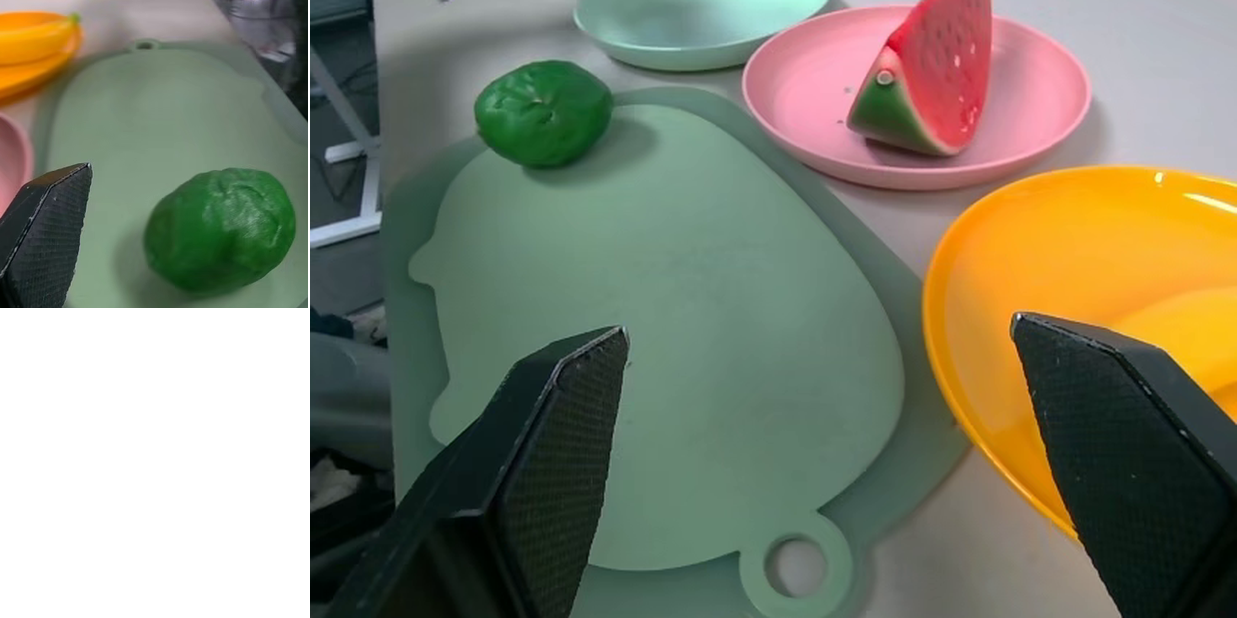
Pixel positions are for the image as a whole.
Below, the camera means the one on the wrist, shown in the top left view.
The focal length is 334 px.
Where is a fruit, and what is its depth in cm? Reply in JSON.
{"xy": [221, 228], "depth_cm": 12.8}
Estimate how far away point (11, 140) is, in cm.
22.4
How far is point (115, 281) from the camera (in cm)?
16.0
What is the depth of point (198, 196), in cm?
13.7
